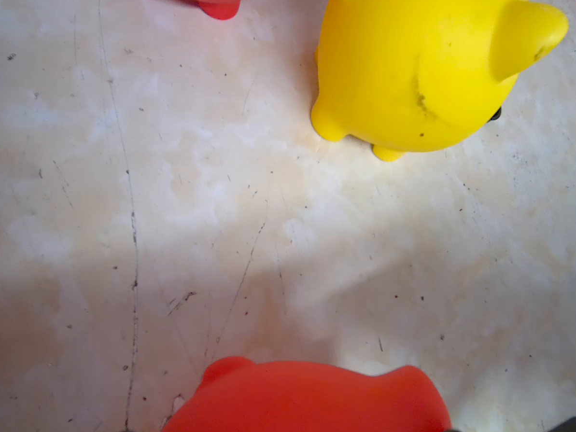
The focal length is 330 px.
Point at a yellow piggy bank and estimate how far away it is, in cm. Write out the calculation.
Position in the image: (428, 48)
Edges: (318, 69), (524, 69)
Apparent size = 524 - 318 = 206 px
Physical size ≈ 10.2 cm
Depth = focal length × physical size / apparent size = 330 × 10.2 / 206 = 16.3 cm
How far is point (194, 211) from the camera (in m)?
0.173
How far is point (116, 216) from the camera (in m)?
0.158
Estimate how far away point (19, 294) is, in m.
0.137
